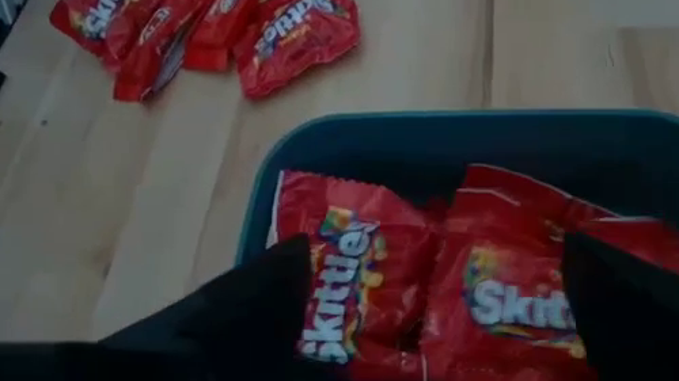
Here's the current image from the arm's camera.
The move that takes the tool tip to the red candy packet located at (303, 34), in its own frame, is 5.6 centimeters to the left, 4.3 centimeters up and 15.9 centimeters forward.
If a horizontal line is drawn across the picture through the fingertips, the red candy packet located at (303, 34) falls above it.
